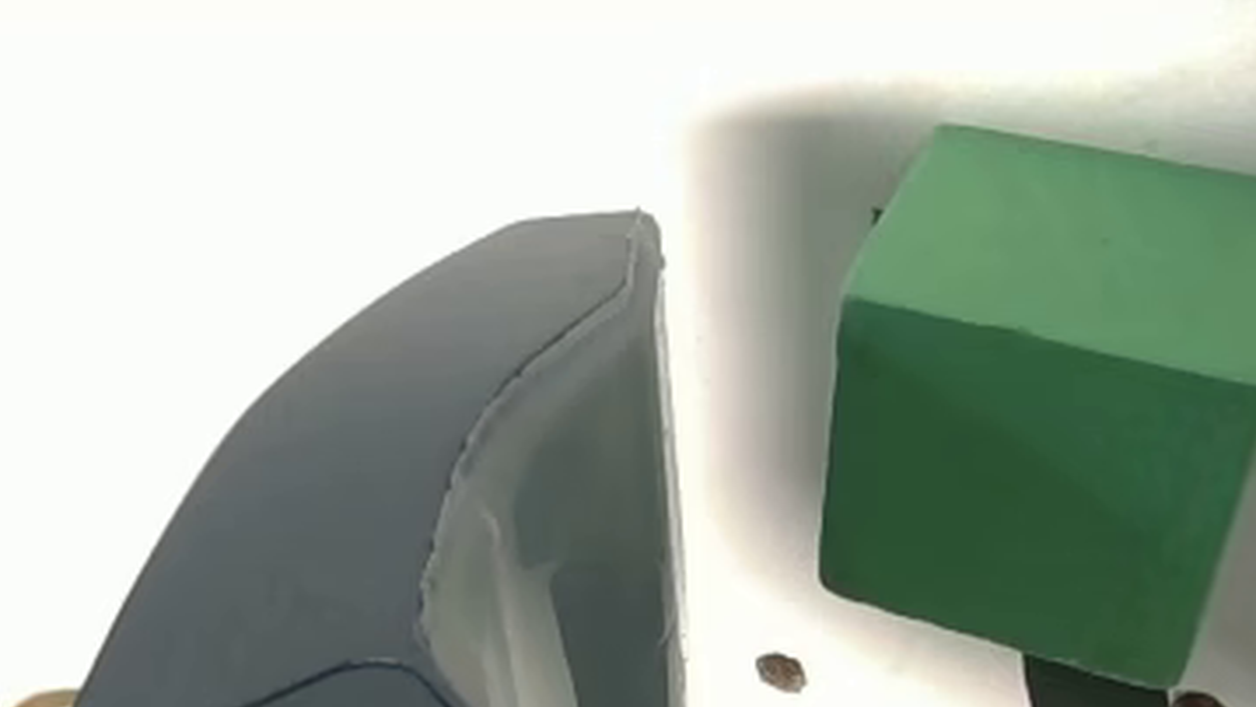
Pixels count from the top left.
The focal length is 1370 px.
Prompt: How wide is the green cube from the gripper's point of view? Report lengths in inches.
Response: 1.5

Prompt: Estimate the camera's range to the green cube. Report lengths in inches.
Response: 5.0

Prompt: Next: overall length of the green cube. Report lengths in inches.
Response: 2.1

